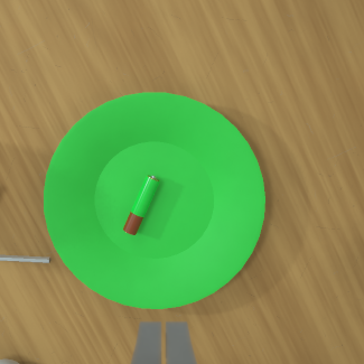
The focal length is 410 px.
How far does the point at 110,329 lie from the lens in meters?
0.323

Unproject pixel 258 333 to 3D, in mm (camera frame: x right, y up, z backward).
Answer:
(59, -118, -327)

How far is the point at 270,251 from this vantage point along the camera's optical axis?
31.6 cm

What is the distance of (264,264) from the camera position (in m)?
0.317

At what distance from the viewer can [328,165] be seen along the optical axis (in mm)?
306

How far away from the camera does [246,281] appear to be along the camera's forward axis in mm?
319

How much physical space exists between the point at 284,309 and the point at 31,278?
197 millimetres

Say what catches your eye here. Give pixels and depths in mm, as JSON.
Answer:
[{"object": "hex key", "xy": [1, 258], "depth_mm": 306}, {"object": "plate", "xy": [183, 209], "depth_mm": 304}, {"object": "battery", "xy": [141, 204], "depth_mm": 292}]

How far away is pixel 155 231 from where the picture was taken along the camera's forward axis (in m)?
0.306

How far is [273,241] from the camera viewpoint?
12.38 inches

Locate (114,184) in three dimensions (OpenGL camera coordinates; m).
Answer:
(-0.049, -0.002, -0.300)

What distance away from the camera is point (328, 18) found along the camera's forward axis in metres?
0.289
